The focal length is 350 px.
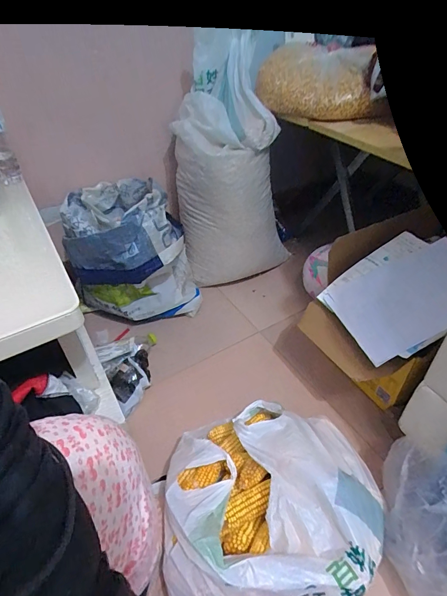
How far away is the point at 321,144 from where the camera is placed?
133.2 centimetres

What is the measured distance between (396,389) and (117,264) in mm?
737

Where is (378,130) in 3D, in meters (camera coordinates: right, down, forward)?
(0.420, -0.455, 0.958)

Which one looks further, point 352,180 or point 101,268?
point 352,180

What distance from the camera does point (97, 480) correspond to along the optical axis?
0.300 meters

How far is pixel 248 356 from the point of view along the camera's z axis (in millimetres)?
1016

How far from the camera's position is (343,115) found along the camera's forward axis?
0.920m

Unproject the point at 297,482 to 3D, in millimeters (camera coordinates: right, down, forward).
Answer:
(123, 305, 583)

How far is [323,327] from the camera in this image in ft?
2.667

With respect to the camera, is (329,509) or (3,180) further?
(3,180)

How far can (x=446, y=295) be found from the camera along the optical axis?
0.699 m

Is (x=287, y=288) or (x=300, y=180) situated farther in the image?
(x=300, y=180)

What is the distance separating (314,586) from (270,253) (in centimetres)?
92.7

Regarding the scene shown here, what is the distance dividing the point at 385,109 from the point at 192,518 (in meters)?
1.009

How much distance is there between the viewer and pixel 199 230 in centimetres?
109.1

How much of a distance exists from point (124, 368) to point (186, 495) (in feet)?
1.344

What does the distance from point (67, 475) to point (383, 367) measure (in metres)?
0.611

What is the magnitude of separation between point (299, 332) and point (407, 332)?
1.320 feet

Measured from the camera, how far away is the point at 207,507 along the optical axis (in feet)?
1.924

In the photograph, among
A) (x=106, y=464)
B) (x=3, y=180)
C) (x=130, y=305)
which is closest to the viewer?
(x=106, y=464)

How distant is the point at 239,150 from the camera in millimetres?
924

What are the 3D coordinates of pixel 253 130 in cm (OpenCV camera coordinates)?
(8.1, -44.6, 94.2)

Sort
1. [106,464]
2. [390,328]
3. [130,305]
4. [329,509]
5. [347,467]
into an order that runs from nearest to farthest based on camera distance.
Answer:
1. [106,464]
2. [329,509]
3. [347,467]
4. [390,328]
5. [130,305]
